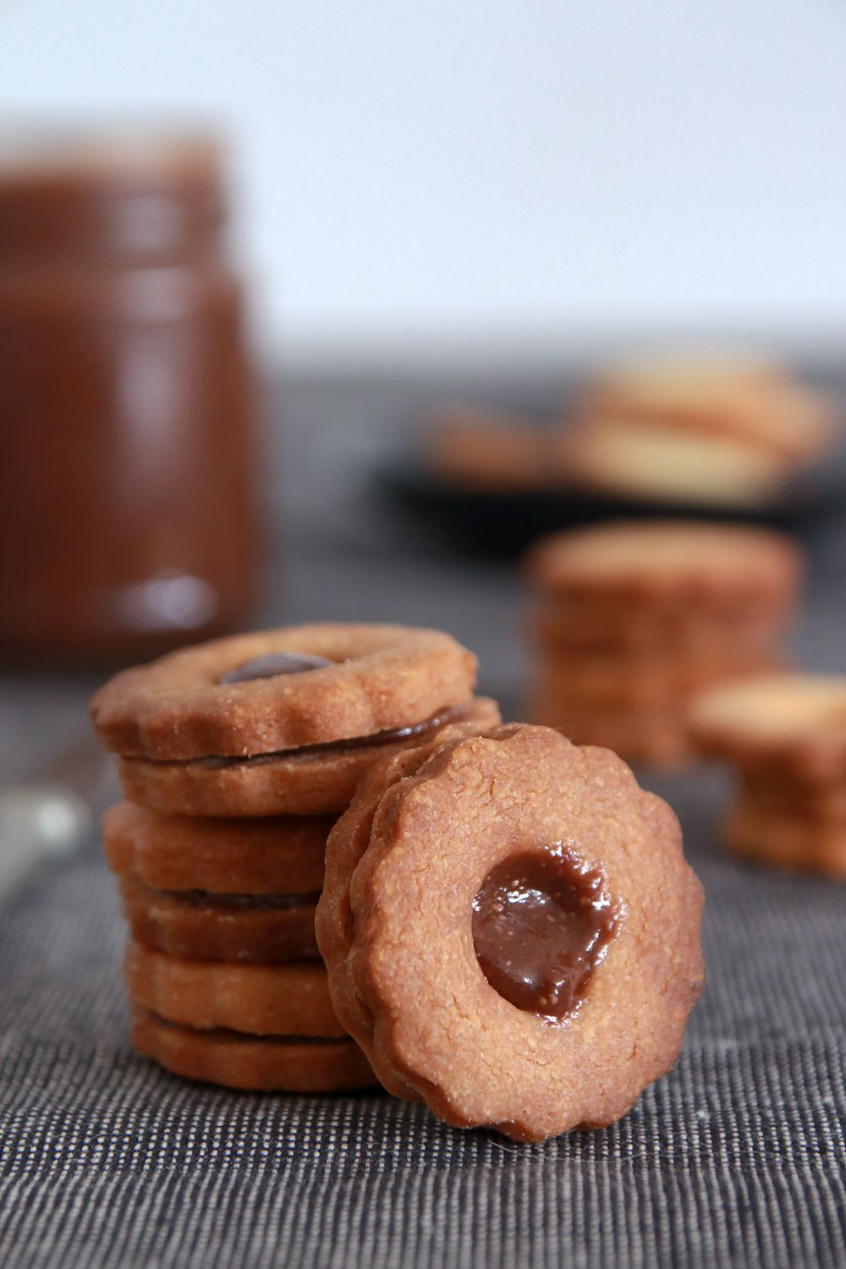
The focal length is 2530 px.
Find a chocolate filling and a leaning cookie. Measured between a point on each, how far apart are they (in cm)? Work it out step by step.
Chocolate filling: at (330, 745), depth ≈ 32.0 cm
Leaning cookie: at (511, 931), depth ≈ 31.1 cm
Gap across the image ≈ 3.2 cm
Depth gap = 32.0 - 31.1 = 0.9 cm
Distance = √(gap across the image² + depth gap²) = √(3.2² + 0.9²) = 3.3 cm
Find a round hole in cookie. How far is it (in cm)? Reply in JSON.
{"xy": [543, 929], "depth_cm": 31.3}
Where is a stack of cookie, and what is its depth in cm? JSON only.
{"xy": [255, 830], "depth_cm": 32.2}
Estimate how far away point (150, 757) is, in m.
0.322
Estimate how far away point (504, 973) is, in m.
0.308
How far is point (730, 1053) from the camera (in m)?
0.341
